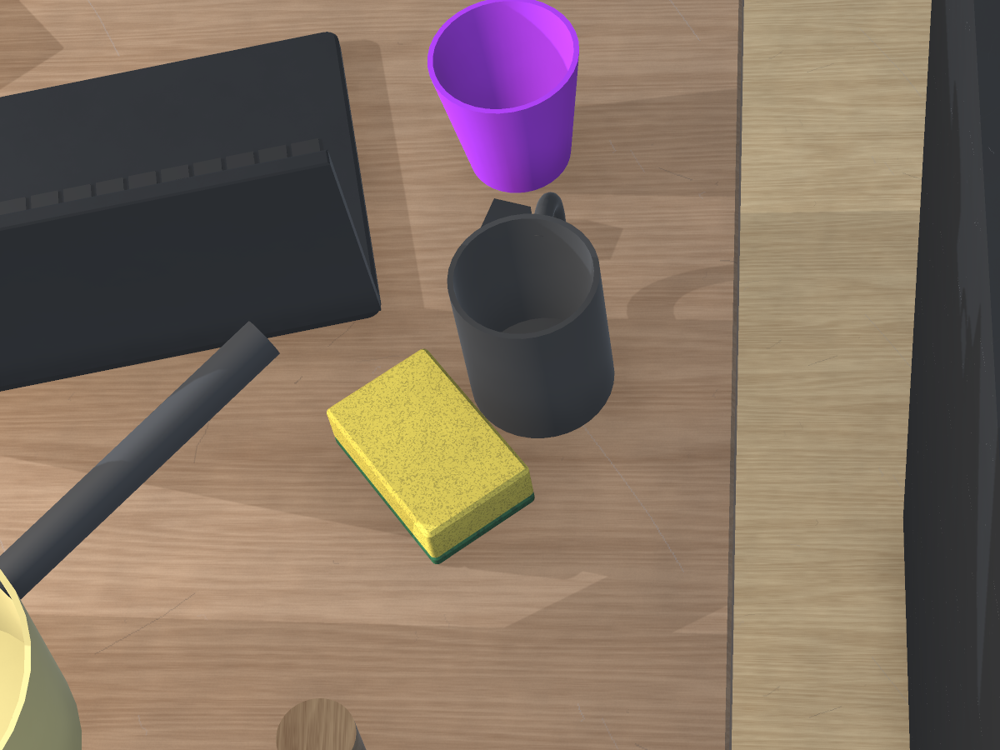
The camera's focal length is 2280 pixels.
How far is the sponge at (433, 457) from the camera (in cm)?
119.4
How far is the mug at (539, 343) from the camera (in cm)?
120.1
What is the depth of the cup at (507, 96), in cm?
124.1
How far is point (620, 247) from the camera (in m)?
1.251
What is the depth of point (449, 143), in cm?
130.6
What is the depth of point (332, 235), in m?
1.136
